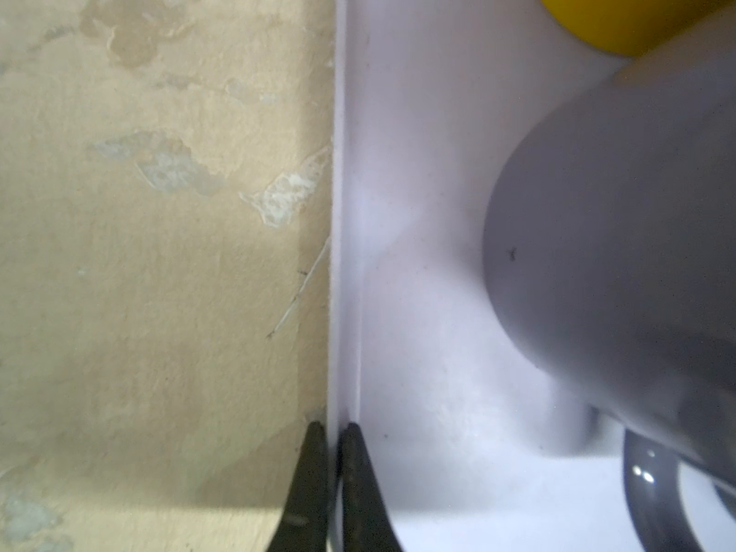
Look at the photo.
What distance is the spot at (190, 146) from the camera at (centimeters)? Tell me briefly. 9.2 cm or so.
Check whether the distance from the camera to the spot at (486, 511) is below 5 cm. No
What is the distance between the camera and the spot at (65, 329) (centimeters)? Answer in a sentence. The depth is 9.4 cm.
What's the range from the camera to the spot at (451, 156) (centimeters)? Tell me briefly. Depth: 9.3 cm.
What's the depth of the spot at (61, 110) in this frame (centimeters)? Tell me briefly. About 8.8 cm from the camera.
